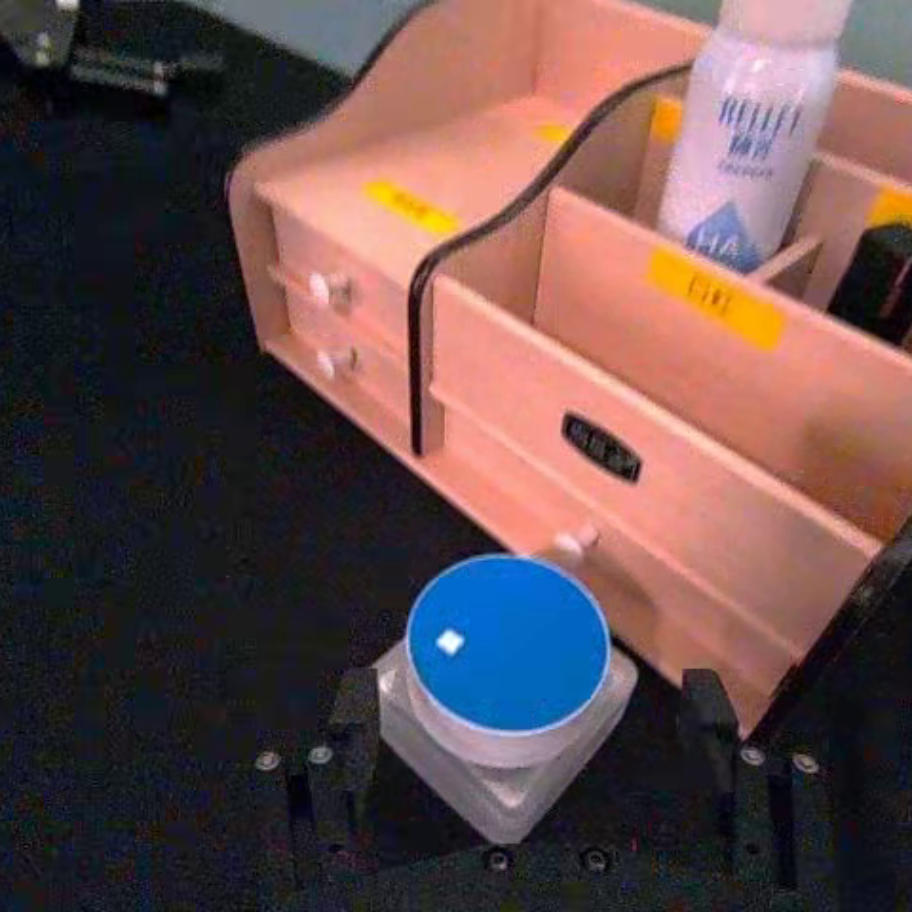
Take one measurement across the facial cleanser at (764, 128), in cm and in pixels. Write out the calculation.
True size ≈ 4.1 cm
Edge pixels: (685, 108), (816, 141)
Size in the image = √((816 − 685)² + (141 − 108)²) = 135 px
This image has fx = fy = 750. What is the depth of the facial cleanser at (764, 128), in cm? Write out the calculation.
Distance from the camera = focal length × true size / size in the image = 750 × 4.1 / 135 = 22.8 cm
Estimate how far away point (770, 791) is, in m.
0.132
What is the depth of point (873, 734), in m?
0.241
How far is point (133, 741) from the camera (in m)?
0.228
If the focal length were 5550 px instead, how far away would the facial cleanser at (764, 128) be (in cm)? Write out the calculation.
Distance from the camera = focal length × true size / size in the image = 5550 × 4.1 / 135 = 168.6 cm
